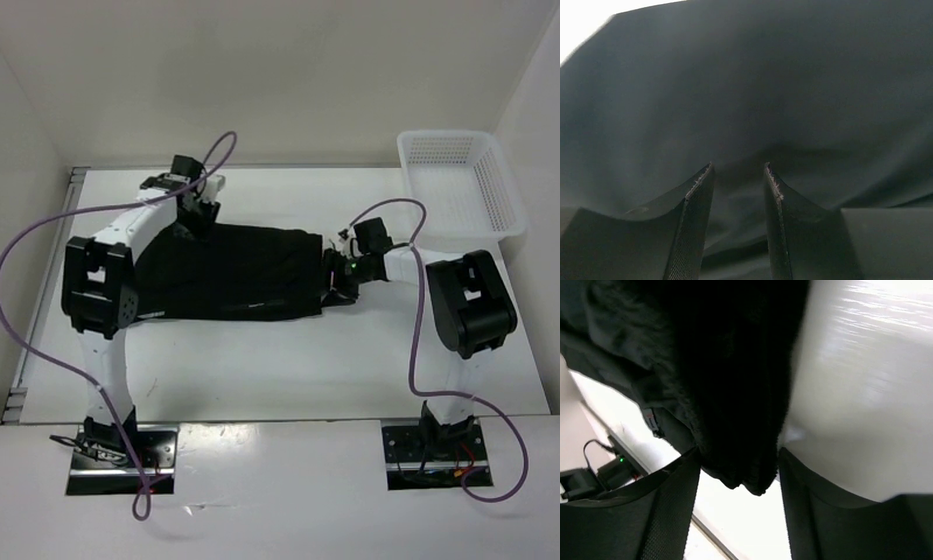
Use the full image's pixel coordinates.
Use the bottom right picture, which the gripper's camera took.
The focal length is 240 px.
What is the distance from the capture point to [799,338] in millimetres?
99

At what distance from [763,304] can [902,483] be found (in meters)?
0.09

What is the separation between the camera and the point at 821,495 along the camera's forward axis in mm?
74

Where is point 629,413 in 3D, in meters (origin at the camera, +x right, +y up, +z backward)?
(-0.188, 0.010, -0.382)

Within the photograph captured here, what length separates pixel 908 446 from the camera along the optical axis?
8.9 cm

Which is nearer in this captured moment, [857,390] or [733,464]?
[857,390]

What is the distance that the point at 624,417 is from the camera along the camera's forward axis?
420 mm

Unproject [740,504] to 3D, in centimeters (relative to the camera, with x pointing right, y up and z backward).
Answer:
(-0.6, -8.6, -24.0)

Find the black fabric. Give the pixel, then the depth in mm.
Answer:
(725, 366), 110 mm

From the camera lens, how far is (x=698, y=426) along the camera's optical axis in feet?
0.38

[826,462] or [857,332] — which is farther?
[826,462]

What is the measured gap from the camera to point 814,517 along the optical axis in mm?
69

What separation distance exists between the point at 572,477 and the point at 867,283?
57.3cm

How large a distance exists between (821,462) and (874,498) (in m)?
0.03

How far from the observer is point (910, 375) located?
0.08 m

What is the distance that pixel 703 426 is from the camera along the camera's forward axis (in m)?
0.12

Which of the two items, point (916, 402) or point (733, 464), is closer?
point (916, 402)
